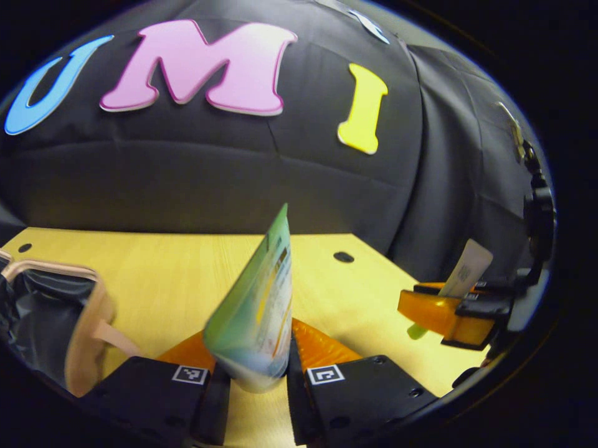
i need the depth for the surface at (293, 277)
The estimated depth of the surface at (293, 277) from the camera is 36.9 cm.
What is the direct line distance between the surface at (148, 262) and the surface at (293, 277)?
The actual distance between the surface at (148, 262) and the surface at (293, 277) is close to 28.7 cm.
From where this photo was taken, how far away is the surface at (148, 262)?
The image puts the surface at (148, 262) at a depth of 29.7 cm.
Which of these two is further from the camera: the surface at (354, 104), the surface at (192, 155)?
Of the surface at (354, 104) and the surface at (192, 155), the one with the larger depth is the surface at (354, 104).
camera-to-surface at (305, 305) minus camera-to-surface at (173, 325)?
The depth offset of the surface at (305, 305) relative to the surface at (173, 325) is 10.5 cm.
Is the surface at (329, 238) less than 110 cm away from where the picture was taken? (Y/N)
Y
